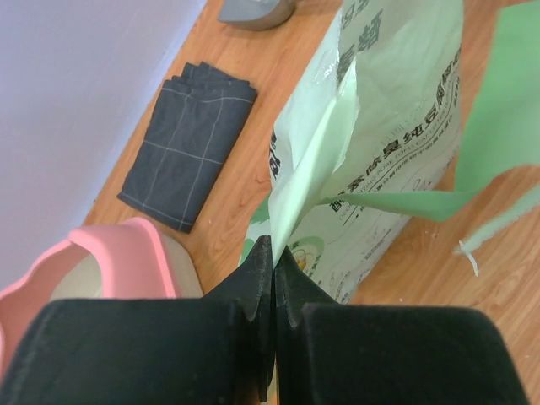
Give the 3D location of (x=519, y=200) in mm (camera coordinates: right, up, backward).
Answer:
(215, 5, -287)

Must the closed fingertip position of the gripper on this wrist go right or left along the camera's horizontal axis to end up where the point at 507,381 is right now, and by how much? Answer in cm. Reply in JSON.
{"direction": "right", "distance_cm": 2.2}

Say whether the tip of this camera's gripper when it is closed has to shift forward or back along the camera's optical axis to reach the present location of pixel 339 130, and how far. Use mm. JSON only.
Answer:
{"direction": "back", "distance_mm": 40}

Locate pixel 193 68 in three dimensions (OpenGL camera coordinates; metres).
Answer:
(-0.140, 0.234, -0.562)

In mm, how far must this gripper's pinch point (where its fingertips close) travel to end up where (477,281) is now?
233

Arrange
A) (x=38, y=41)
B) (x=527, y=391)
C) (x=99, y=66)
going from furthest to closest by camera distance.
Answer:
(x=99, y=66)
(x=38, y=41)
(x=527, y=391)

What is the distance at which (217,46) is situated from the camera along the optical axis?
0.57m

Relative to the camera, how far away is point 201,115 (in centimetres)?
50.4

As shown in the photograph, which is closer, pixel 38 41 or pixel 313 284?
pixel 313 284

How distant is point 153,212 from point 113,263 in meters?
0.17

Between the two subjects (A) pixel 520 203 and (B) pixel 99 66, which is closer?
(A) pixel 520 203

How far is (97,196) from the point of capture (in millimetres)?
660

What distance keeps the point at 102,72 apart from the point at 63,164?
0.599 feet

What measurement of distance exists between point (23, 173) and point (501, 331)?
0.71m

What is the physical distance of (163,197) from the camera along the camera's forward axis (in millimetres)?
504

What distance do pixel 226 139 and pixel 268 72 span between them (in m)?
0.12

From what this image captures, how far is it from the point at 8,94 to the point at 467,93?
635 millimetres

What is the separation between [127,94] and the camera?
2.045 feet

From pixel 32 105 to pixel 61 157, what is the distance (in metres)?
0.10

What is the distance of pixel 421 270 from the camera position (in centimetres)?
31.5

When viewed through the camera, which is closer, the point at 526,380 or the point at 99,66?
the point at 526,380

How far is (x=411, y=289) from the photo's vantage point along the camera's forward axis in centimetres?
31.5

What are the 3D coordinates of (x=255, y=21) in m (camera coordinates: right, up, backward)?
(-0.030, 0.276, -0.491)

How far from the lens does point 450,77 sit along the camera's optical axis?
0.17 m

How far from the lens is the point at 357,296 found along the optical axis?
0.34 meters

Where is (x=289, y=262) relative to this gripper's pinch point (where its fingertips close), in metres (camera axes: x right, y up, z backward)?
(0.006, -0.001, 0.038)

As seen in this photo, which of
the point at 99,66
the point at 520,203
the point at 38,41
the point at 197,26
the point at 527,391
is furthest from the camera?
the point at 197,26
